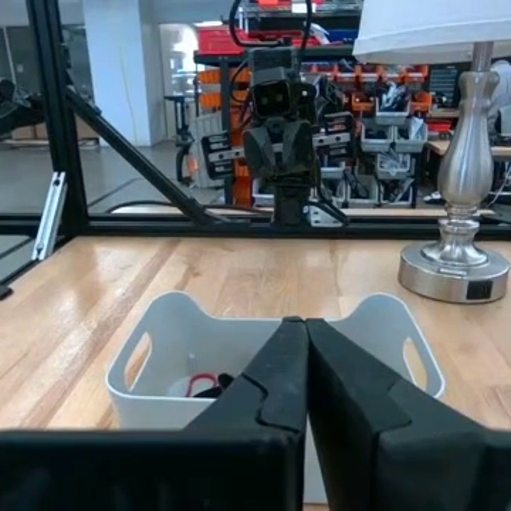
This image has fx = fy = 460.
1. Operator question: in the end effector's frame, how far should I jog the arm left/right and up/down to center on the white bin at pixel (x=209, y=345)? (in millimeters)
left: 49, then down: 138
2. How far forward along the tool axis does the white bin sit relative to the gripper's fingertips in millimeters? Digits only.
221
